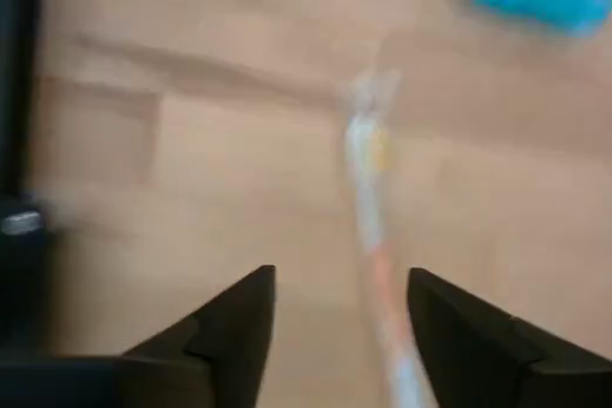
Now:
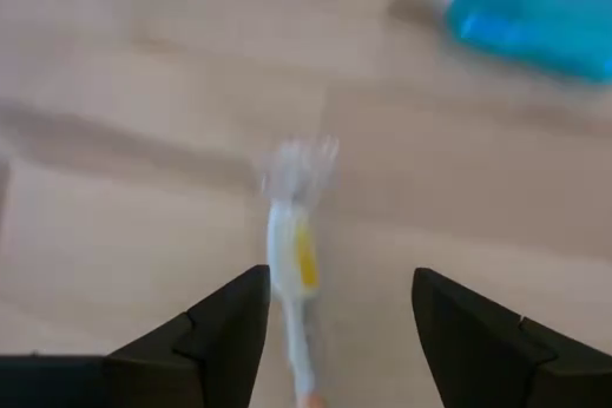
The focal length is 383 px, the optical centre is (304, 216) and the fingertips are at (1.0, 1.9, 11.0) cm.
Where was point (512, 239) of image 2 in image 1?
[517, 147]
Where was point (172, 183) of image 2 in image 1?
[278, 108]
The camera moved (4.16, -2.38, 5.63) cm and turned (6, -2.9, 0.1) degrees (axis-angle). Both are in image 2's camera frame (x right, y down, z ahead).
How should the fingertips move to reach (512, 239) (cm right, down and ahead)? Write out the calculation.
Match in image 1: (517, 147)
Lens distortion: small
Without the rotation = (517, 147) rotated by (-6, 2.9, -0.1) degrees = (540, 186)
Disparity in y = 186 - 239 = -53 px
Pixels from centre = 186 - 216 = -30 px
Depth = (focal length × move down - pixels from centre × move ahead) / disparity = (383 × (-2.38) - (-30) × 5.63) / (-53) = (-911.54 - (-168.9)) / (-53) = -742.64 / (-53) = 14.0 cm
Right of the camera = (x - centre x) × depth / focal length = (512 - 304) × 14.0 / 383 = 7.6 cm
Down from the camera = (y - centre y) × depth / focal length = (239 - 216) × 14.0 / 383 = 0.8 cm
From the fingertips = (right, down, depth) - fingertips = (7.6, 0.8, 14.0) - (1.0, 1.9, 11.0) = (6.6, -1.1, 3.0) cm
Between the fingers? no
